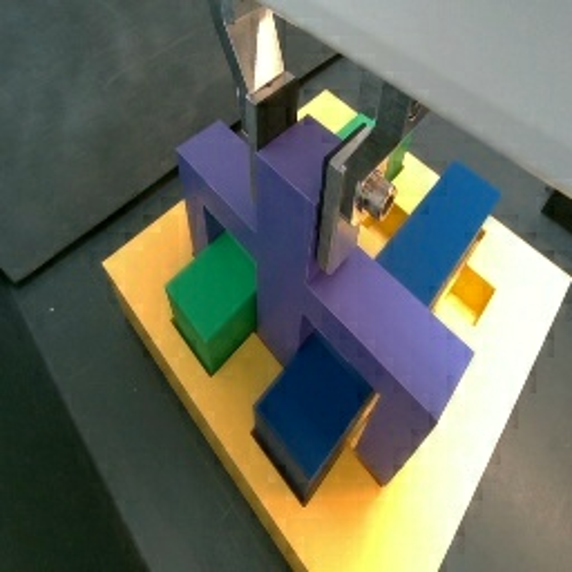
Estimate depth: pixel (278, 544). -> 20cm
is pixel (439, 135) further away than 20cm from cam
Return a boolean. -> true
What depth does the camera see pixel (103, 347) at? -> 27cm
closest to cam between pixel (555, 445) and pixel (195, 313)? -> pixel (195, 313)
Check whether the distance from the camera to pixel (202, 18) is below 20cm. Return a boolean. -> false
